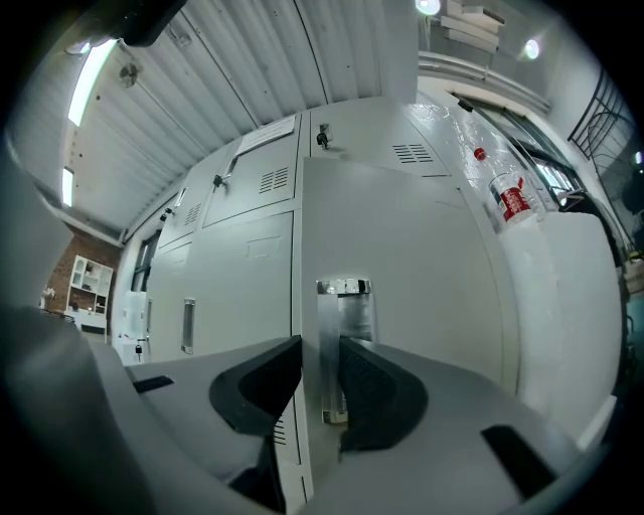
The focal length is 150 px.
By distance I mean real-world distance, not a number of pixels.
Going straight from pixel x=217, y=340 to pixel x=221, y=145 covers 81.0 inches.
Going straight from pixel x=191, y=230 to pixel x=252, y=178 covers 8.6 inches.
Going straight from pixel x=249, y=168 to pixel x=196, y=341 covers 16.7 inches.
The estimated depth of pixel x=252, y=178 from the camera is 12.8 inches.
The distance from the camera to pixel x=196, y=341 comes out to 8.7 inches.
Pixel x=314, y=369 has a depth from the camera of 3.9 inches.
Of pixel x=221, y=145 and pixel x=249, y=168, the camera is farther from pixel x=221, y=145.
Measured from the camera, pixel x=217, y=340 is 8.3 inches away.
